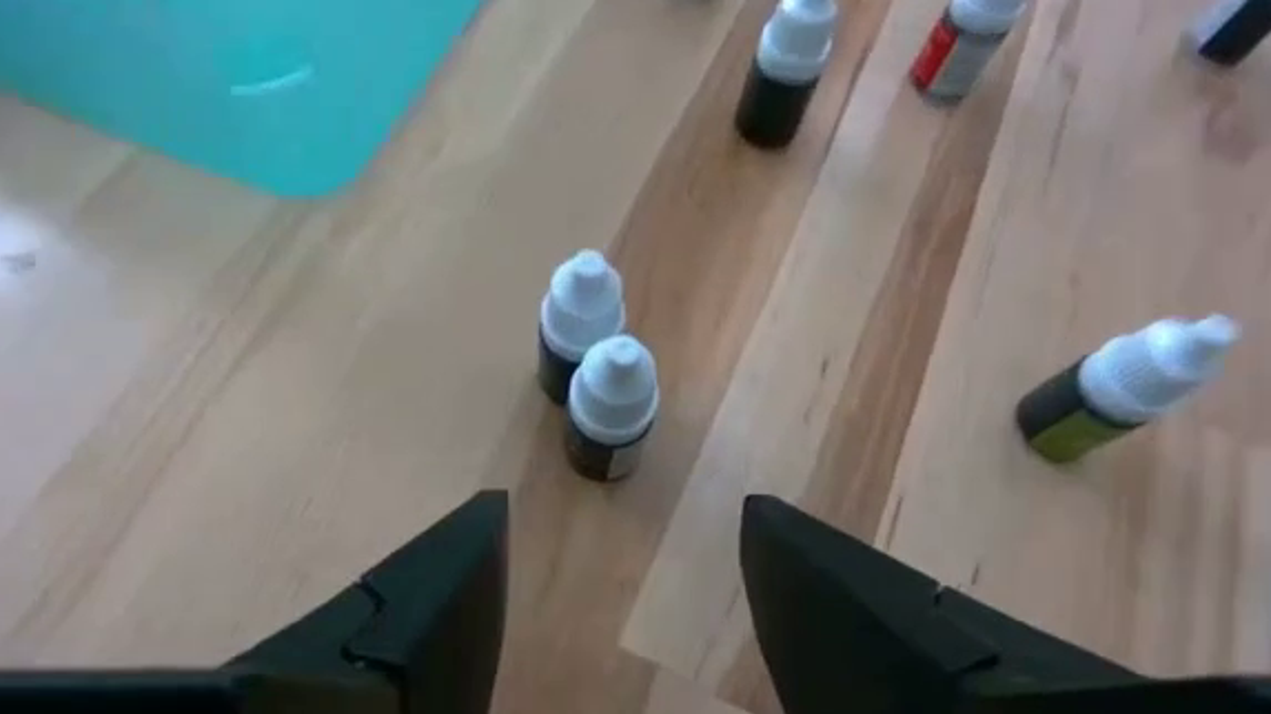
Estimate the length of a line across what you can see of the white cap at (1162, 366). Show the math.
Actual span: about 1.6 cm
Edges: (1144, 329), (1180, 400)
Span in the image = sqrt((1180 - 1144)^2 + (400 - 329)^2) = 80 px
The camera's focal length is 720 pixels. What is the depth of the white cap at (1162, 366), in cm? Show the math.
Depth = focal length * actual span / span in the image = 720 * 1.6 / 80 = 14.4 cm
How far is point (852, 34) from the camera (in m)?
0.233
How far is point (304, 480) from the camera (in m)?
0.170
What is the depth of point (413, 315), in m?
0.188
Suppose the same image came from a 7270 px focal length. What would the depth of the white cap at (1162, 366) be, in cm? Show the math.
Depth = focal length * actual span / span in the image = 7270 * 1.6 / 80 = 145.4 cm
